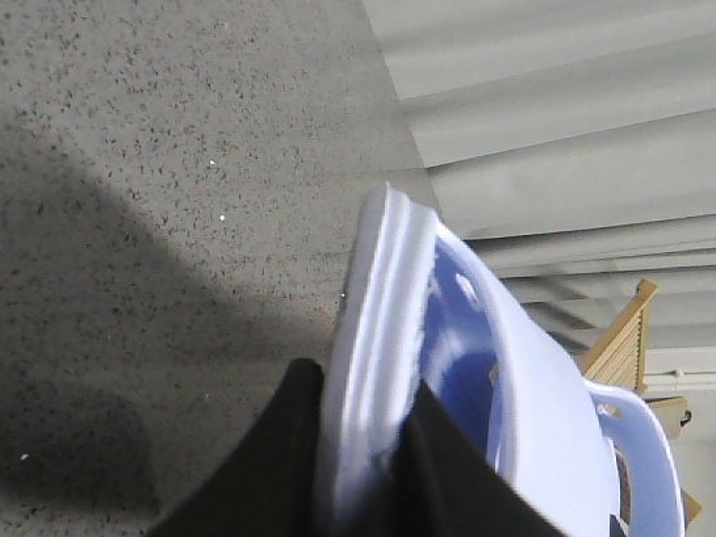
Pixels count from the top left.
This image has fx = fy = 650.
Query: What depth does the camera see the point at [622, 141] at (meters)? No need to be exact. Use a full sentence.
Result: The camera is separated from the point at [622, 141] by 0.77 meters.
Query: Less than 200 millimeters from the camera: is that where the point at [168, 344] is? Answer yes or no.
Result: No
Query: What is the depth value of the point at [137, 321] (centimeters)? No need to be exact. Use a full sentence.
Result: The point at [137, 321] is at a depth of 25 centimeters.
